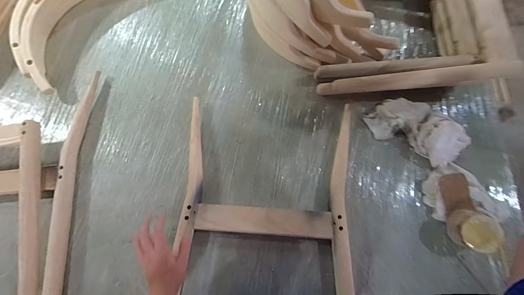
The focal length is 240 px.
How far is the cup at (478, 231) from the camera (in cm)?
52.7
